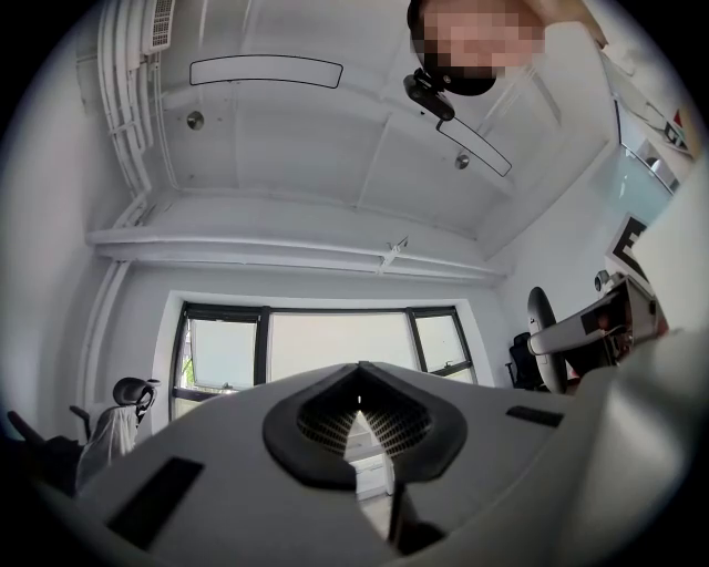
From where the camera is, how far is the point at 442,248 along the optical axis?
2.364 meters

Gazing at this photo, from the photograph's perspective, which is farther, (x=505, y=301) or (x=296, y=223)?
(x=505, y=301)

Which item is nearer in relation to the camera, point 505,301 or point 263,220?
point 263,220

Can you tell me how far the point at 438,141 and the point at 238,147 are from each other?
92.00 inches

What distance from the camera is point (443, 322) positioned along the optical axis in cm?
220.1

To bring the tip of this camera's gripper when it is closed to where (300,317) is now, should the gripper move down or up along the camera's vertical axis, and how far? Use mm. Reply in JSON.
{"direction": "down", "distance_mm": 317}

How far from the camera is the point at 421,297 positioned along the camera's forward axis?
6.249ft

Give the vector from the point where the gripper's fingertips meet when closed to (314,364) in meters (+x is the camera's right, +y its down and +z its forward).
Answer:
(-0.417, 0.751, 1.394)

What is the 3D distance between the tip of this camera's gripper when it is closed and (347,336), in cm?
173.6

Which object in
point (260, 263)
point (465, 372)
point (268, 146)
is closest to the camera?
point (260, 263)

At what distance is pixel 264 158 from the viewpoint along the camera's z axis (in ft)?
5.032

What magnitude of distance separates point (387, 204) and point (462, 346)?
7.658 feet

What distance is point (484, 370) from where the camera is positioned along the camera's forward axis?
1.736m

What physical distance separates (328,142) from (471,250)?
9.402ft

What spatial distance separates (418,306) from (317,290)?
4.268ft

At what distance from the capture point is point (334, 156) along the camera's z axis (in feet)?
5.486

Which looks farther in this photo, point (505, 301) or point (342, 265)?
point (505, 301)

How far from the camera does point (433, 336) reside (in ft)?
6.693

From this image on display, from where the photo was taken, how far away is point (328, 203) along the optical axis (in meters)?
2.048

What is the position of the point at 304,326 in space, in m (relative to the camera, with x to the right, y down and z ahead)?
(-0.541, 0.456, 1.665)

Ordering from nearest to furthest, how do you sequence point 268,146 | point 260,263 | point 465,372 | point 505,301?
point 260,263
point 268,146
point 465,372
point 505,301

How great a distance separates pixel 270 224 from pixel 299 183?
716 millimetres

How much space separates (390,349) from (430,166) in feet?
7.840

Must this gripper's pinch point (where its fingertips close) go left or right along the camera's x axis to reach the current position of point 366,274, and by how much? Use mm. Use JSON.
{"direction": "right", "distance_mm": 96}

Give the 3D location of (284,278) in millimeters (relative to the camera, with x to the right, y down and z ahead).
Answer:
(-673, -37, 1491)

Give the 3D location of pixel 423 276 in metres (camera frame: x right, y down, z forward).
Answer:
(0.823, -0.075, 1.953)

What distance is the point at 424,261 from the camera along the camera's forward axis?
1702 millimetres
